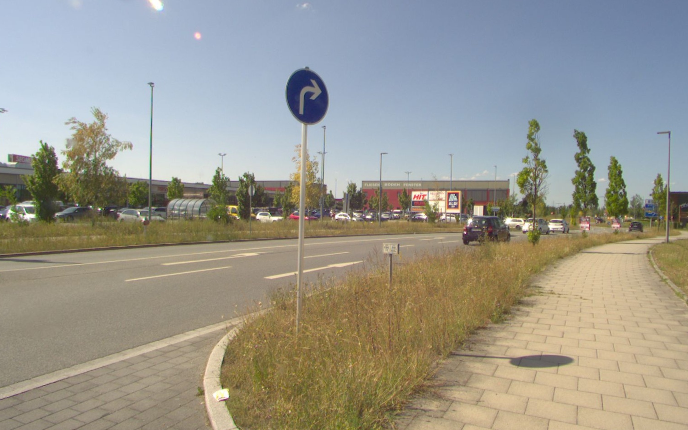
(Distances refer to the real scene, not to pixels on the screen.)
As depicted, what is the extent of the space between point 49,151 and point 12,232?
13620 mm

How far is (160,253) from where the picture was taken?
1500cm

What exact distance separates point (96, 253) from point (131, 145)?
38.4ft

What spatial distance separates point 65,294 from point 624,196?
41476 millimetres

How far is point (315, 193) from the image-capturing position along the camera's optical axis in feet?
126

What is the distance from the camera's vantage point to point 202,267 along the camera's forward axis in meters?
11.5

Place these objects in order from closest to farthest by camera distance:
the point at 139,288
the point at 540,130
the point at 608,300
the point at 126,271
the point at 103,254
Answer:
the point at 608,300 < the point at 139,288 < the point at 126,271 < the point at 103,254 < the point at 540,130

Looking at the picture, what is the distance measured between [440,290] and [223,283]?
4452 millimetres

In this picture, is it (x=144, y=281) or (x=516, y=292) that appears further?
(x=144, y=281)

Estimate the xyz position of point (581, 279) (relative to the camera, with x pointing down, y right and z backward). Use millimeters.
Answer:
(1491, 5673, -10684)

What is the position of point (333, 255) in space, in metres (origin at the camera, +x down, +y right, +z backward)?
(1.36, -0.36, -15.54)

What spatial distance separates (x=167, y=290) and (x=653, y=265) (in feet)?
44.6

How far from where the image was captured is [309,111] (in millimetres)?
4966

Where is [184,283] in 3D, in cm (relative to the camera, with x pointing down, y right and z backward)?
(135, -329, -927)

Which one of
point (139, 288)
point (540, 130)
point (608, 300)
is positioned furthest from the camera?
point (540, 130)

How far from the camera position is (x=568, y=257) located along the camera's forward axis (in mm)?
17108

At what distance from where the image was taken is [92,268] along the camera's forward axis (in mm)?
10862

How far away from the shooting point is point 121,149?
975 inches

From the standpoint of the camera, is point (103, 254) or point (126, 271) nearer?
point (126, 271)

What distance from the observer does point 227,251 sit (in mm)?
15905

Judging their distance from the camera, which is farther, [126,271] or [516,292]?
[126,271]

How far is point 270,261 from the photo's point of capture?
13441 mm

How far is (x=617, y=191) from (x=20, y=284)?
41.5m
